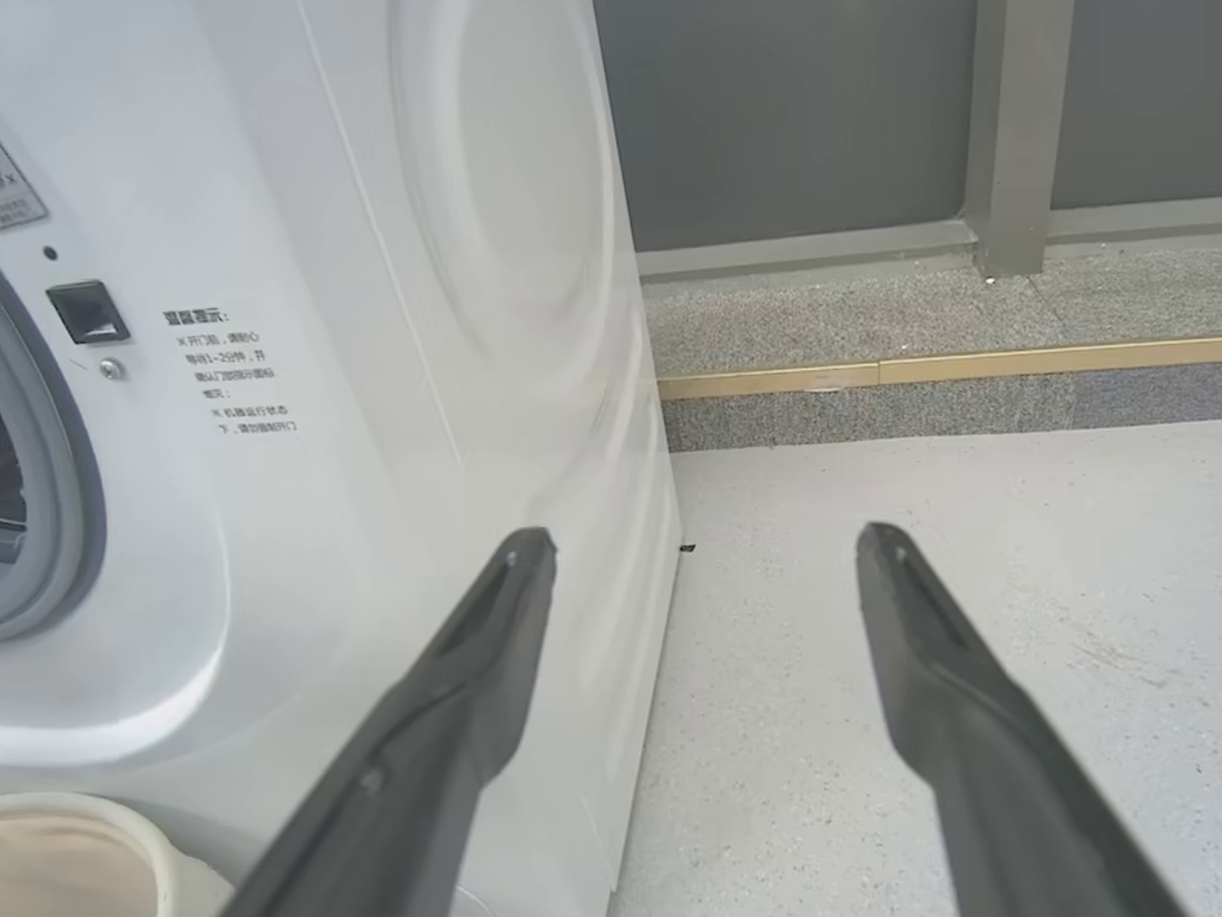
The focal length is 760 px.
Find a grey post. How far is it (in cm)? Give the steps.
Location: (1020, 73)
Edge pixels: (972, 78), (1065, 85)
Apparent size = √((1065 − 972)² + (85 − 78)²) = 93 px
Physical size ≈ 11.2 cm
Depth = focal length × physical size / apparent size = 760 × 11.2 / 93 = 91.5 cm
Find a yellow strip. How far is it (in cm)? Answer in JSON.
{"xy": [1110, 350], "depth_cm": 89.0}
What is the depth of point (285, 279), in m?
0.23
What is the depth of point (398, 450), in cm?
28.2
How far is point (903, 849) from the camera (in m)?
0.53
